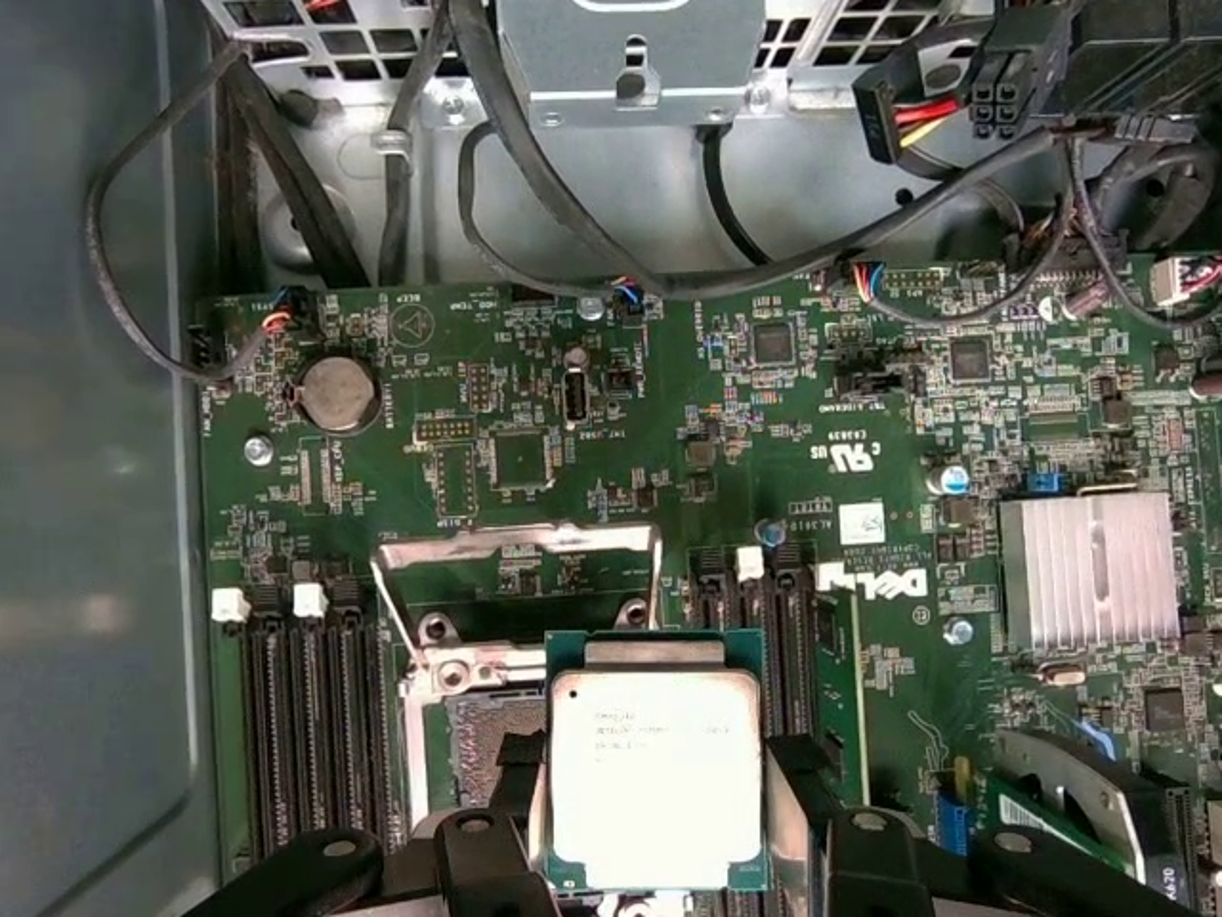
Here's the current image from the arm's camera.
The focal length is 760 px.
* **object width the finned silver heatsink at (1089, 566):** 0.048 m.
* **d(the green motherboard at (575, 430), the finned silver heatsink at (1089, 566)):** 0.148 m.
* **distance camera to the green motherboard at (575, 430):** 0.214 m.
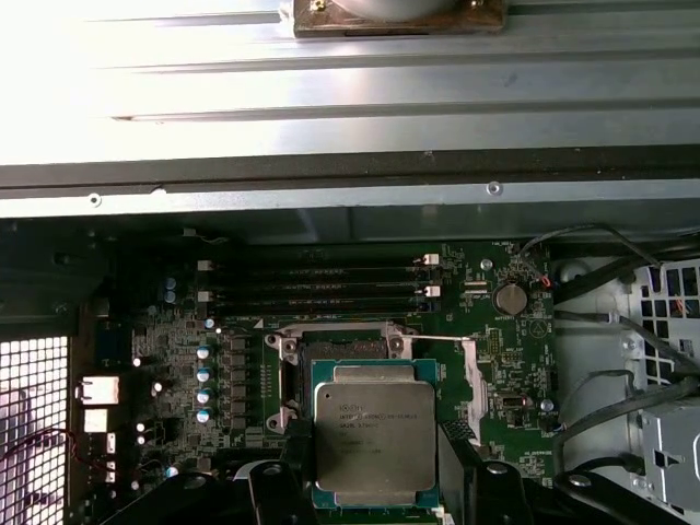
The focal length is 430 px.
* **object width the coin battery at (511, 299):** 0.022 m.
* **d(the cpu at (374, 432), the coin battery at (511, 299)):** 0.173 m.
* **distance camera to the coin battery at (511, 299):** 0.287 m.
